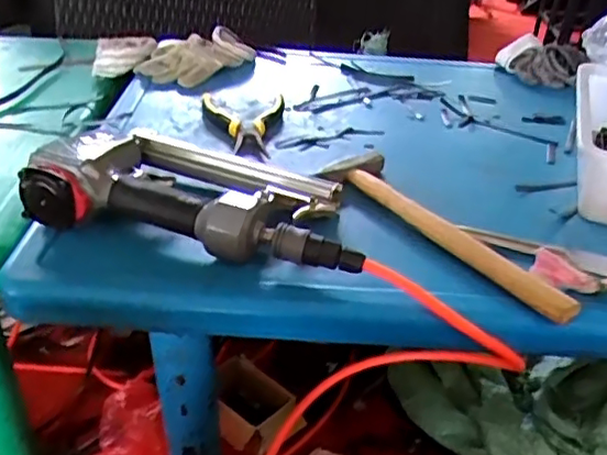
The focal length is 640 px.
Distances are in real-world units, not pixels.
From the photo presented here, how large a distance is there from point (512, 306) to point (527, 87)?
1.831ft

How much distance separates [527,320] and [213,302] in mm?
239

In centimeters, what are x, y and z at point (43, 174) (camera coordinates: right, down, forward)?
(-20.9, -4.3, 51.3)

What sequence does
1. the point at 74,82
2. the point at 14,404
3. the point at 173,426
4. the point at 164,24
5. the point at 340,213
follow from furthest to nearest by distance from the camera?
the point at 164,24
the point at 74,82
the point at 14,404
the point at 173,426
the point at 340,213

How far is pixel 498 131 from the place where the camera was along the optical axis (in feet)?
2.60

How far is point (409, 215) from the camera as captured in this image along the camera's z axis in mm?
579

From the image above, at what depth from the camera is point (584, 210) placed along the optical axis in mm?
618

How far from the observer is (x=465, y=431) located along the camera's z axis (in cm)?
96.4

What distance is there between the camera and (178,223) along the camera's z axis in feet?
1.72

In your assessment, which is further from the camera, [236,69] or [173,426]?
[236,69]

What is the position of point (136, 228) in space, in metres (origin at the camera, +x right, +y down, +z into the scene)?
(-0.148, 0.000, 0.565)

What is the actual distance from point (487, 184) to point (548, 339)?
24.8 centimetres

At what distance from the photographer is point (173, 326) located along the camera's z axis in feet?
1.63

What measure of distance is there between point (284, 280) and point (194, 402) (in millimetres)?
213

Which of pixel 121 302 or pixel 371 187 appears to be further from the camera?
pixel 371 187

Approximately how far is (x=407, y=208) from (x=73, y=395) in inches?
29.33

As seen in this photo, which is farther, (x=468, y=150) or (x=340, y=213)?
(x=468, y=150)

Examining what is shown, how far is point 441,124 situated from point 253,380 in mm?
474

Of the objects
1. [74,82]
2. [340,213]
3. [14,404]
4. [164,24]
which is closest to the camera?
[340,213]

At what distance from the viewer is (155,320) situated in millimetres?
494

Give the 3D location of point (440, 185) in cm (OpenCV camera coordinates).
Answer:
(15.5, -4.8, 72.3)

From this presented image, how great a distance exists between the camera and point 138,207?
52.6 centimetres

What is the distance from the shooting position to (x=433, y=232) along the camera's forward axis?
55.8cm
